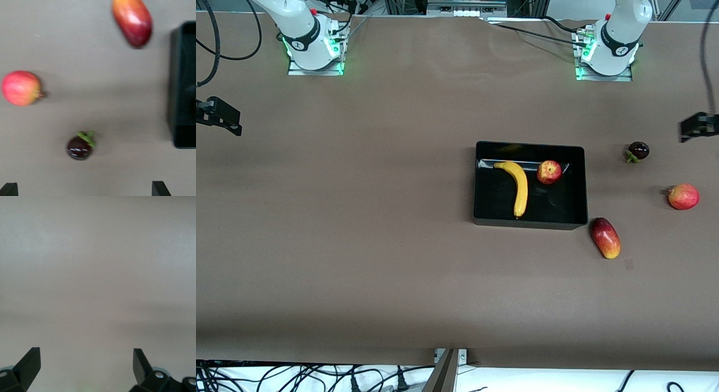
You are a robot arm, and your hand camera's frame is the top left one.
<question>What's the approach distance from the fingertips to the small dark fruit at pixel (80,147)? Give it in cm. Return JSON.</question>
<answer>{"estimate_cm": 34.3}</answer>
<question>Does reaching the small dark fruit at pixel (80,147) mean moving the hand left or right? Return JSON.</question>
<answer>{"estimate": "left"}</answer>
